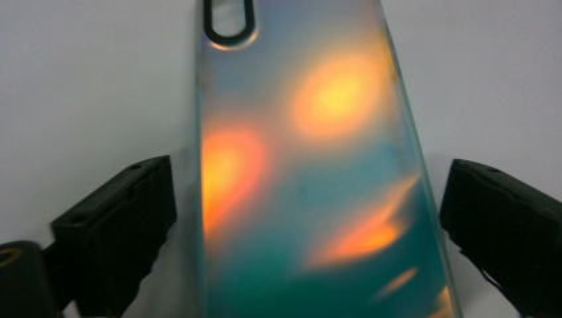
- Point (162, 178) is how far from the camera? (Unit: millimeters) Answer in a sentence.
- Relative to the camera, point (162, 178) sits at a depth of 80 mm.
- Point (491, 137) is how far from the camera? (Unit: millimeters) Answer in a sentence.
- Relative to the camera, point (491, 137) sits at a depth of 108 mm.
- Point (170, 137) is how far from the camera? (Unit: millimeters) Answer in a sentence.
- Relative to the camera, point (170, 137) sits at a depth of 108 mm.
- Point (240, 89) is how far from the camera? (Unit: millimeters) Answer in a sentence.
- Relative to the camera, point (240, 89) sits at a depth of 112 mm.
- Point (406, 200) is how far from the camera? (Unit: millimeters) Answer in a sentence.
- Relative to the camera, point (406, 200) sits at a depth of 86 mm.
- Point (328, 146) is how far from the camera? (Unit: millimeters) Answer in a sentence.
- Relative to the camera, point (328, 146) sits at a depth of 92 mm.
